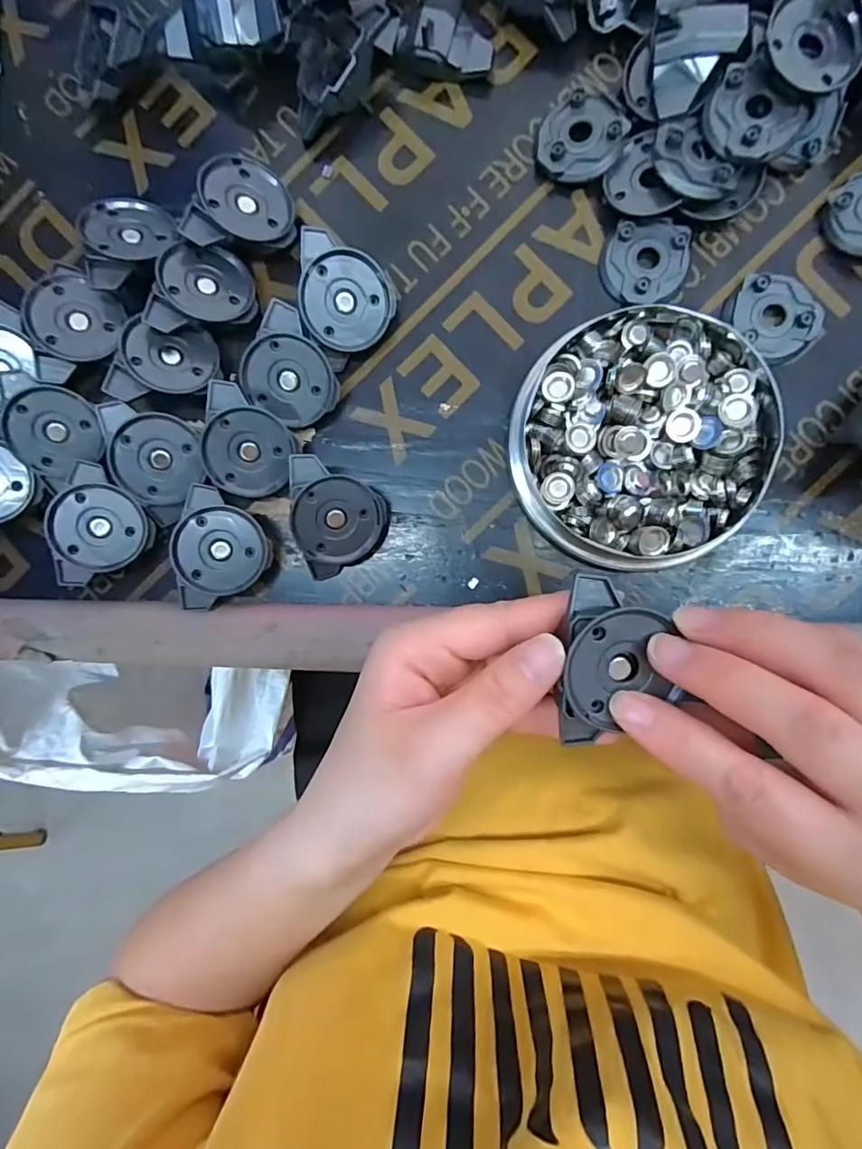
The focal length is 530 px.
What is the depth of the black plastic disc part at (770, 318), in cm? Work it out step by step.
Endpoints: (744, 279), (810, 347)
Physical size ≈ 4.5 cm
Size in the image = √((810 - 744)² + (347 - 279)²) = 95 px
Depth = focal length · physical size / size in the image = 530 · 4.5 / 95 = 25.1 cm
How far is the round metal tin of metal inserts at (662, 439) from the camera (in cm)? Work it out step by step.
Endpoints: (508, 439), (784, 439)
Physical size ≈ 13.0 cm
Size in the image = 784 - 508 = 276 px
Depth = focal length · physical size / size in the image = 530 · 13.0 / 276 = 25.0 cm
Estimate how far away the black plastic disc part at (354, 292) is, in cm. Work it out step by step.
Endpoints: (328, 233), (328, 354)
Physical size ≈ 5.7 cm
Size in the image = 354 - 233 = 121 px
Depth = focal length · physical size / size in the image = 530 · 5.7 / 121 = 25.0 cm
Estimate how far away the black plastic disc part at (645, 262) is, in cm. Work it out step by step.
Endpoints: (599, 262), (689, 262)
Physical size ≈ 4.4 cm
Size in the image = 689 - 599 = 90 px
Depth = focal length · physical size / size in the image = 530 · 4.4 / 90 = 25.9 cm
